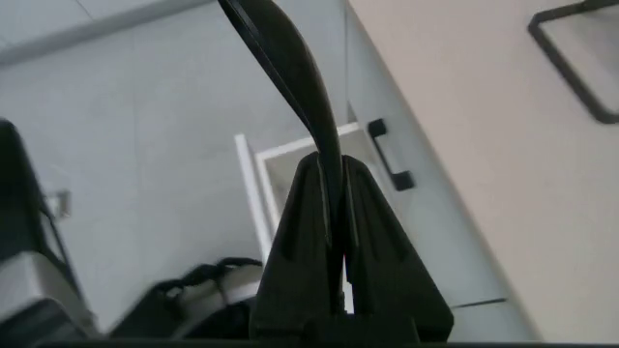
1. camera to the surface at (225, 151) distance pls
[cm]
I'd estimate 121.6 centimetres.
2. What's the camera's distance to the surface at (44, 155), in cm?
I'd say 139.2 centimetres.
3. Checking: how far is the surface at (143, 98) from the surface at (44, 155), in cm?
About 51.0 centimetres, straight-line.
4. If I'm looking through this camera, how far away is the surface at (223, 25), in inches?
59.0 inches or so.
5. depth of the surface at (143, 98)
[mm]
It's about 1408 millimetres away.
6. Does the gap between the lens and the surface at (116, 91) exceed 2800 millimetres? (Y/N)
N
